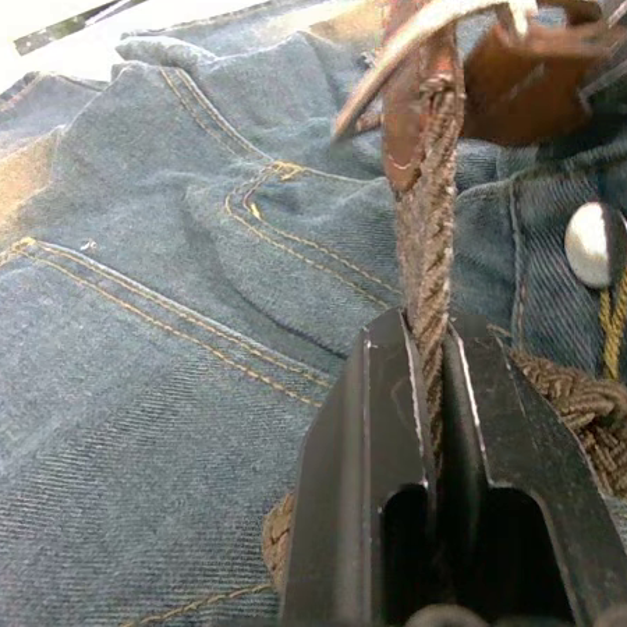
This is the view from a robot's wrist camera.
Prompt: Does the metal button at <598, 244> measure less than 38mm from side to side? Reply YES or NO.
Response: YES.

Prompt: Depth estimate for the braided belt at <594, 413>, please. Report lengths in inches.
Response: 3.8in.

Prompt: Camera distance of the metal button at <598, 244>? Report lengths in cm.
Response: 11.4cm.

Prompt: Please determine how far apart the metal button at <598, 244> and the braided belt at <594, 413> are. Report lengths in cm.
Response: 3.6cm.

